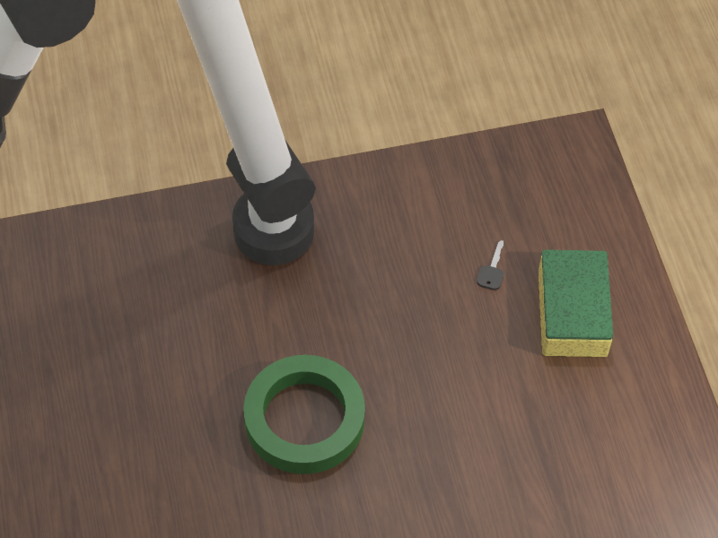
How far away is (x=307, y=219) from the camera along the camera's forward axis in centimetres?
167.7

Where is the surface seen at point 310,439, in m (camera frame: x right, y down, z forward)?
(-0.045, 0.158, 1.589)

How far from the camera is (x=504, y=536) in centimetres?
154.0

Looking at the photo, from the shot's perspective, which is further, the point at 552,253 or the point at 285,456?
the point at 552,253

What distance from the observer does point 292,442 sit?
1.59m

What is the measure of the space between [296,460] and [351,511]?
68mm

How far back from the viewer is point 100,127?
2.63 meters

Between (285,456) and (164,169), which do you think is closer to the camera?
(285,456)

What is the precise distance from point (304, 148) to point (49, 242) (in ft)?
3.12

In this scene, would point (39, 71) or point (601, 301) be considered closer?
point (601, 301)

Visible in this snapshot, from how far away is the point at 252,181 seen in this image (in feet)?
5.23

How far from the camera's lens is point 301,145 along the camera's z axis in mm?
2615

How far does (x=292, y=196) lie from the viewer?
1.61 meters

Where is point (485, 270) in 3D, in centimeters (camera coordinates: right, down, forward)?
(12.5, 0.1, 168.5)

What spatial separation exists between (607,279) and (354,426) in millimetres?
285

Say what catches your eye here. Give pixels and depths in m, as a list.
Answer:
- key (492, 272): 1.683 m

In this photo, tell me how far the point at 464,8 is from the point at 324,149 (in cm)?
35.8

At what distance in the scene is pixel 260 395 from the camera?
5.202ft
